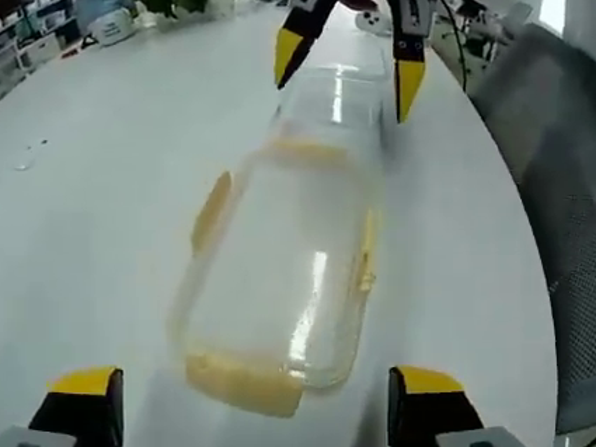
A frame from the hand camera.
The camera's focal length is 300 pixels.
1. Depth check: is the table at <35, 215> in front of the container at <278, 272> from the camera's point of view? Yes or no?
No
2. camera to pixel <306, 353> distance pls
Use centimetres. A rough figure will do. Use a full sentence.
The range from the camera to pixel <306, 353> is 15 cm.
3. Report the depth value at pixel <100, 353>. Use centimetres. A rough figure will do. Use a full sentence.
The range from the camera to pixel <100, 353> is 14 cm.
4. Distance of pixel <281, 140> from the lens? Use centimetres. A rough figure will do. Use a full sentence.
Seen from the camera, pixel <281, 140> lies at a depth of 27 cm.
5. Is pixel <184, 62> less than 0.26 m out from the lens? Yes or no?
No
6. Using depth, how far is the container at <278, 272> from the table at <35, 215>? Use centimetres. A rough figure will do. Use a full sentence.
distance from the container at <278, 272> to the table at <35, 215> is roughly 26 cm
